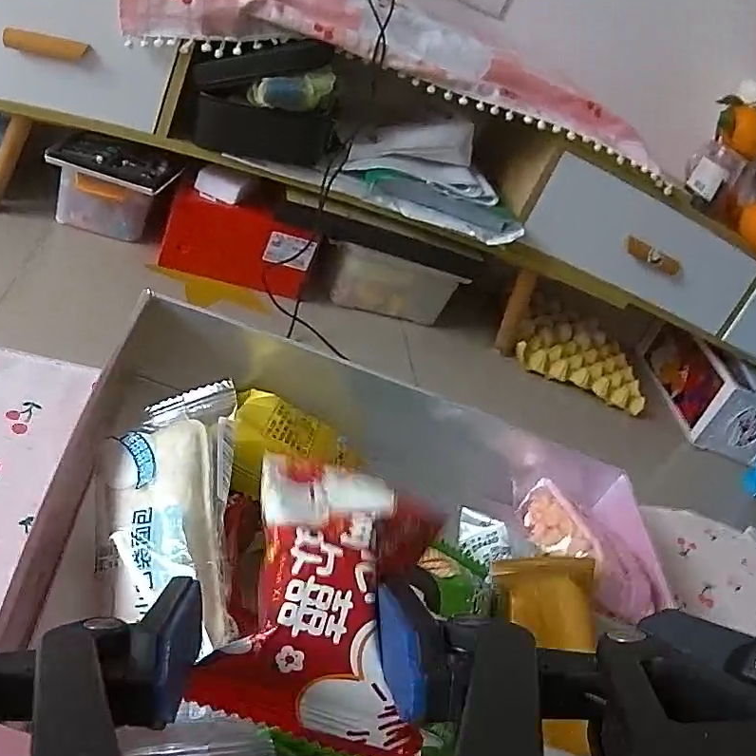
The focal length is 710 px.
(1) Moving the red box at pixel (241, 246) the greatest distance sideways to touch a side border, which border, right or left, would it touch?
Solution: right
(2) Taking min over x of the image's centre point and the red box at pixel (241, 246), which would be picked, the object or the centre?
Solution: the object
